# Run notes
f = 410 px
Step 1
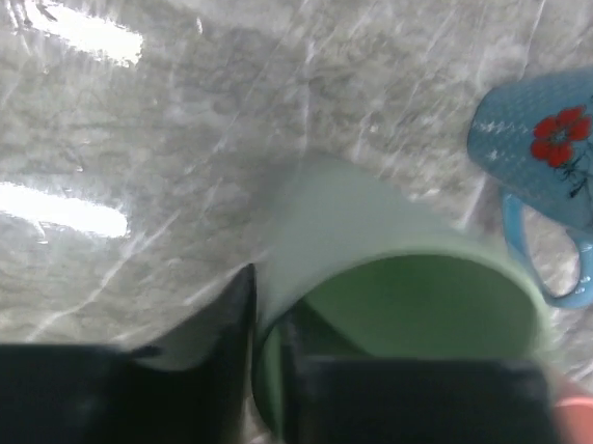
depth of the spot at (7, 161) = 18.5 centimetres.
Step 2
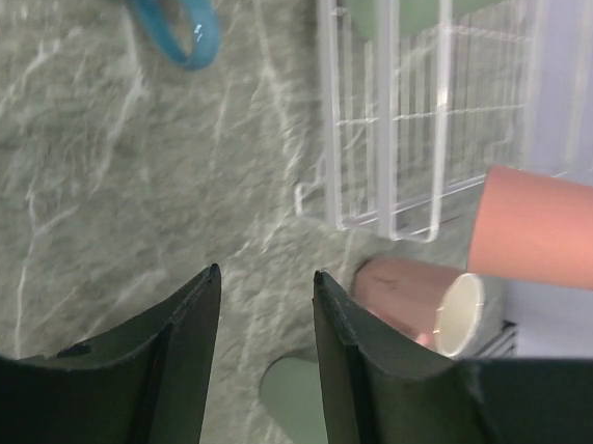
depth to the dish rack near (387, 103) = 27.6 centimetres.
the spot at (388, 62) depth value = 26.9 centimetres.
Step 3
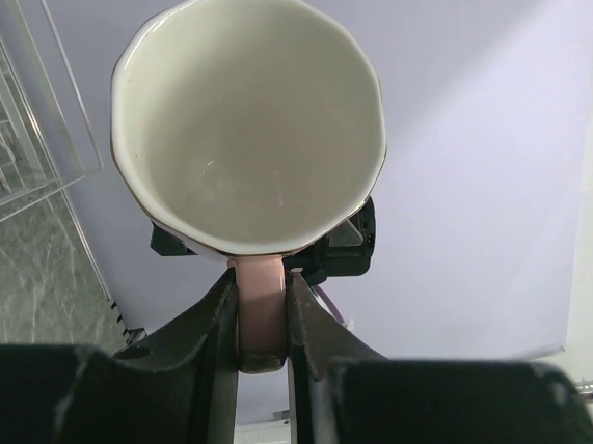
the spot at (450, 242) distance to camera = 76.4 centimetres.
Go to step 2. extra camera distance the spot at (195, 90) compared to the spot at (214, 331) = 16.4 centimetres.
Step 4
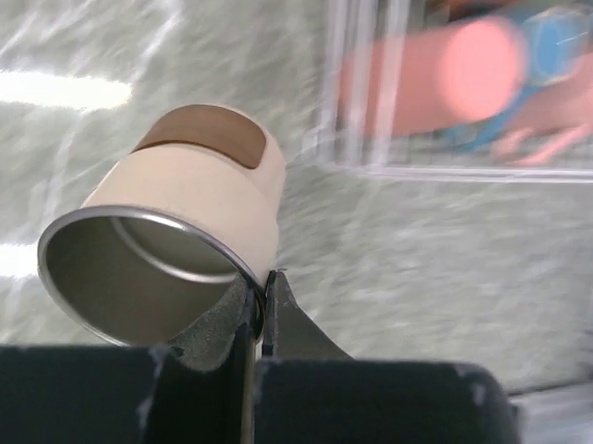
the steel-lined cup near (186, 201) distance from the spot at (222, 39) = 30.1 centimetres.
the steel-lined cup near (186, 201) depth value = 11.5 centimetres.
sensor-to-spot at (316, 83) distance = 40.6 centimetres.
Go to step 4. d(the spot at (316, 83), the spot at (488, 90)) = 18.3 centimetres.
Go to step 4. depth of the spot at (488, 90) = 26.5 centimetres.
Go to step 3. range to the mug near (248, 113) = 14.7 centimetres.
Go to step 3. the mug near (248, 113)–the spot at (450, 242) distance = 69.1 centimetres.
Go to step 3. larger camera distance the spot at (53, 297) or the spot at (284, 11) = The spot at (53, 297).
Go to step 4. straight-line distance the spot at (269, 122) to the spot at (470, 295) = 34.8 centimetres.
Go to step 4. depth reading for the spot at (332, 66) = 35.7 centimetres.
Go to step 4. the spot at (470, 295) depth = 53.6 centimetres.
